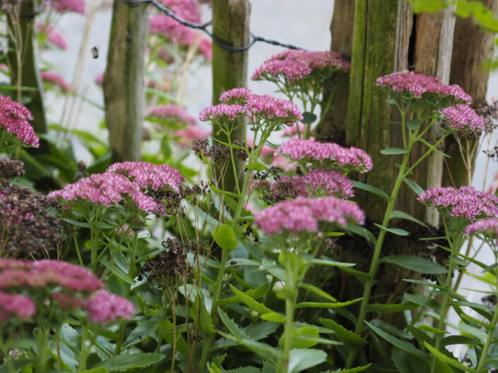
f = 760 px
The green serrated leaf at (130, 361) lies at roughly 25.4 in from the camera.
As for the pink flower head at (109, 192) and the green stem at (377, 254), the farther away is the green stem.
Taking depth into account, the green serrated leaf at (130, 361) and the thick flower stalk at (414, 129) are 14.4 in apart.
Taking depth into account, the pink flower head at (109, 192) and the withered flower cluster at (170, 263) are 4.0 in apart.
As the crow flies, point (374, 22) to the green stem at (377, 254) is 10.2 in.
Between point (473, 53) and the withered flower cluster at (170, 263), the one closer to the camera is the withered flower cluster at (170, 263).
